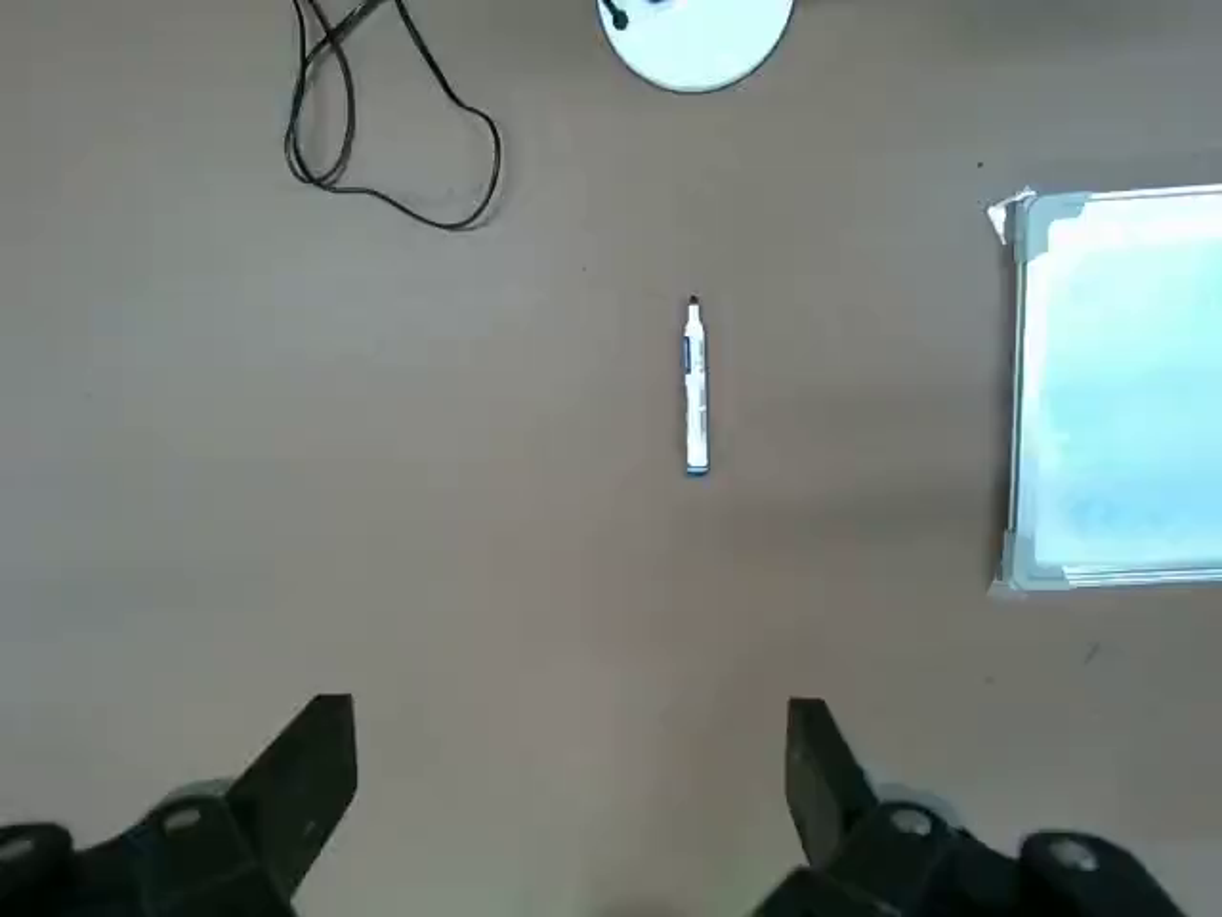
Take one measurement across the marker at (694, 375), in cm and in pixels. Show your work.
Actual span ≈ 13.5 cm
Opposite edges: (692, 297), (698, 474)
Apparent span = √((698 - 692)² + (474 - 297)²) = 177 px
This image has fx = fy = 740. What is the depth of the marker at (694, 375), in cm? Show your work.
Depth = focal length · actual span / apparent span = 740 · 13.5 / 177 = 56.4 cm
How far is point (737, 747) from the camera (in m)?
0.62
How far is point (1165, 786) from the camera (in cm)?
60.6
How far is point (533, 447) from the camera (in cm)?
58.6
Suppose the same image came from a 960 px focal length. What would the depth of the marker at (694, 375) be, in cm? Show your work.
Depth = focal length · actual span / apparent span = 960 · 13.5 / 177 = 73.2 cm
